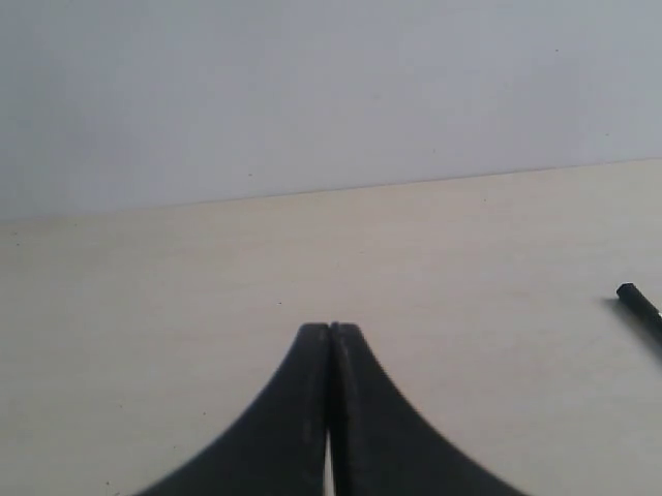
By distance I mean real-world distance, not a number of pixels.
Question: distance the spot at (x=609, y=188) and the spot at (x=416, y=171)
Answer: approx. 23.5 cm

Question: The spot at (x=256, y=388) and the spot at (x=31, y=243): which is further from the camera?
Answer: the spot at (x=31, y=243)

Question: What's nearer the camera in this picture, the spot at (x=291, y=33) or the spot at (x=138, y=208)?
Answer: the spot at (x=291, y=33)

Question: Compute the depth of the spot at (x=609, y=188) in camera coordinates.
Answer: approx. 63.0 cm

Question: Camera-to-spot at (x=307, y=446) range?
Answer: approx. 6.9 cm

